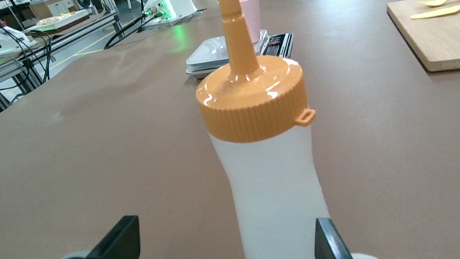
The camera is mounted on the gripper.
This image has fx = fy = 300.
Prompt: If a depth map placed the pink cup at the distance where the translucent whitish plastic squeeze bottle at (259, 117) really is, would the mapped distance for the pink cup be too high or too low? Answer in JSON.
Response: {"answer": "too low"}

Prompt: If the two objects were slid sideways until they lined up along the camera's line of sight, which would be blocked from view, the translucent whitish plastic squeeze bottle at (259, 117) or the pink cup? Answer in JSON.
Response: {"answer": "the pink cup"}

